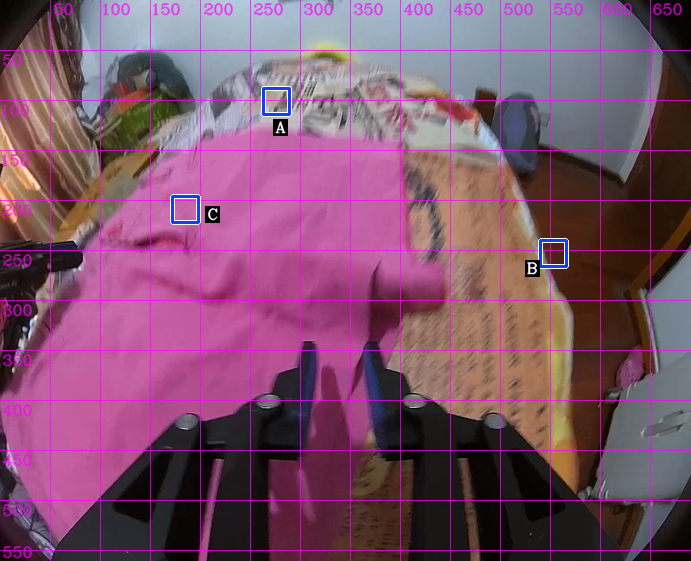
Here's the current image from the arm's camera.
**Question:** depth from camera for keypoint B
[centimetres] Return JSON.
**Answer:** {"value_cm": 81.6}

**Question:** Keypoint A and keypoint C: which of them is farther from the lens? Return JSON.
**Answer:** {"value": "keypoint A"}

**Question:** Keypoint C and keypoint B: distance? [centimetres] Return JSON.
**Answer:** {"value_cm": 118.6}

